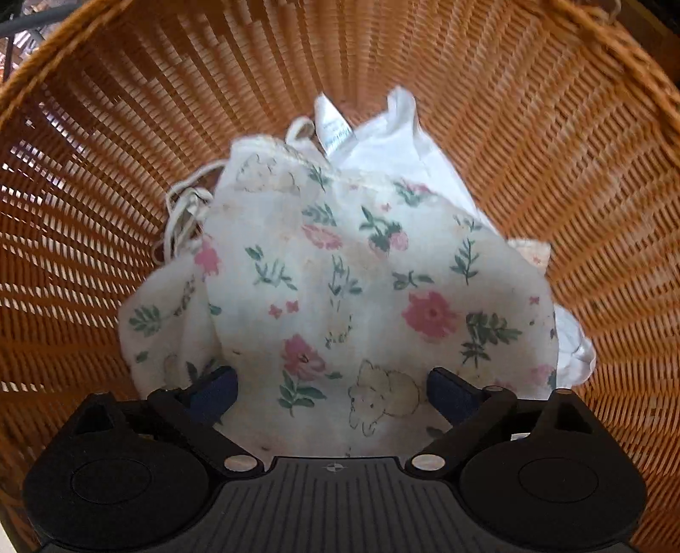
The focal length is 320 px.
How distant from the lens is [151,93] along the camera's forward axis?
0.14m

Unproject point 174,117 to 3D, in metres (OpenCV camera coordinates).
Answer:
(-0.106, -0.116, 0.165)

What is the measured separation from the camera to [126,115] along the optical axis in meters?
0.14

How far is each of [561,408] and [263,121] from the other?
242 mm

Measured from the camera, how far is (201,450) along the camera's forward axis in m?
0.06

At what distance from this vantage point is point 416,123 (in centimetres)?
24.2

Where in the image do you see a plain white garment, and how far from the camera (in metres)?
(400,141), 0.245 metres

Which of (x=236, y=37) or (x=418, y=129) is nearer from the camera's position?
(x=236, y=37)

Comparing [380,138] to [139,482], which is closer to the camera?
[139,482]

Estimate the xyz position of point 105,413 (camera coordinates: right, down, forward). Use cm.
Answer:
(-7.1, 3.7, 7.3)

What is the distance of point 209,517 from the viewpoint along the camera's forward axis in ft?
0.14

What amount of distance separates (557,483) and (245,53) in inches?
9.51

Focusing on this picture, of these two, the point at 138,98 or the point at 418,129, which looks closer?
the point at 138,98

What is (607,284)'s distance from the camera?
0.526 ft

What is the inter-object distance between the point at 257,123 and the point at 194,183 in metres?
0.07

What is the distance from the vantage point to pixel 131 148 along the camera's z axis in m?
0.16

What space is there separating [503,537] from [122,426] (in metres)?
0.09

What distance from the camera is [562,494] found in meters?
0.04

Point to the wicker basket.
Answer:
(531,141)
